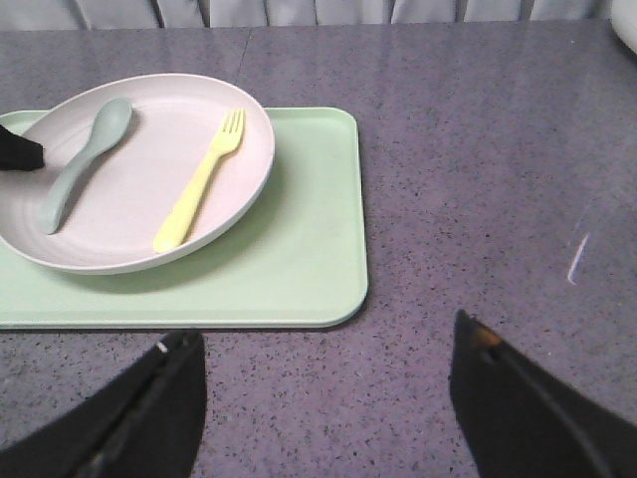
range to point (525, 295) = 33.8 cm
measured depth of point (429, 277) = 35.3 cm
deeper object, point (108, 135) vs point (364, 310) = point (108, 135)
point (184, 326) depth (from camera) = 32.0 cm
